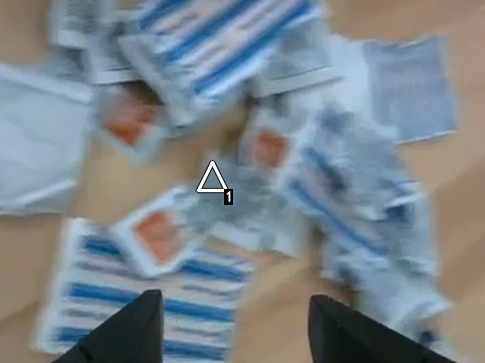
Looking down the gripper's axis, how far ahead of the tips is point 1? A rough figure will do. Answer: 100 mm.
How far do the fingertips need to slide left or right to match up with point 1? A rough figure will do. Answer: 6 mm left.
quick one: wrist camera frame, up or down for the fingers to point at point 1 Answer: Up.
